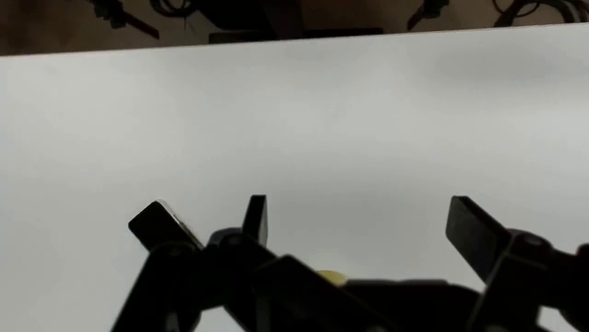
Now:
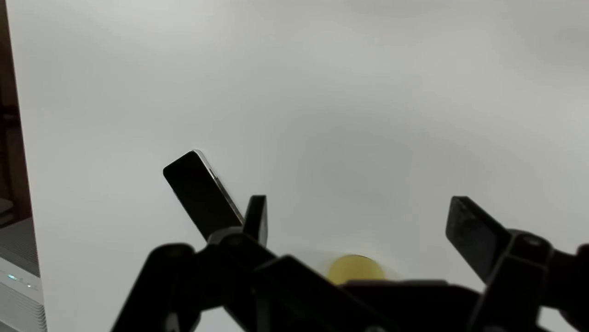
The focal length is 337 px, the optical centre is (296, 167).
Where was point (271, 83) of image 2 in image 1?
[220, 127]
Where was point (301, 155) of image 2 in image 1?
[257, 187]
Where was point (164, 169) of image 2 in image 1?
[128, 223]
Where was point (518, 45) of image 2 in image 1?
[415, 70]
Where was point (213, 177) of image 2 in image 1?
[178, 221]
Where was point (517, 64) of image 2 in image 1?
[418, 85]
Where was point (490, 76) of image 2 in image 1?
[399, 96]
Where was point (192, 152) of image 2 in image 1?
[155, 202]
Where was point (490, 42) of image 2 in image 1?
[394, 70]
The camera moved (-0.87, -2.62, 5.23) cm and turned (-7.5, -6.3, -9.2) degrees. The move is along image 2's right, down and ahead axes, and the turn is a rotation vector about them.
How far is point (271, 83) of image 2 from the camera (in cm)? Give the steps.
In image 1: (220, 127)
Lens distortion: small
Without the rotation = (220, 127) rotated by (7.5, 6.3, 9.2) degrees = (268, 74)
Disparity in y = 74 - 83 = -9 px, too small to triangulate
Depth by eye: about 45.6 cm
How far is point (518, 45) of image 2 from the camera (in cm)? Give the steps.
In image 1: (415, 70)
Lens distortion: small
Without the rotation = (415, 70) rotated by (7.5, 6.3, 9.2) degrees = (485, 40)
Disparity in x = 485 - 518 = -33 px
Pixels from centre = 485 - 296 = 189 px
Depth = (focal length * move right - pixels from centre * move ahead) / disparity = (337 * (-0.87) - 189 * 5.23) / (-33) = (-293.19 - 988.47) / (-33) = -1281.66 / (-33) = 38.8 cm
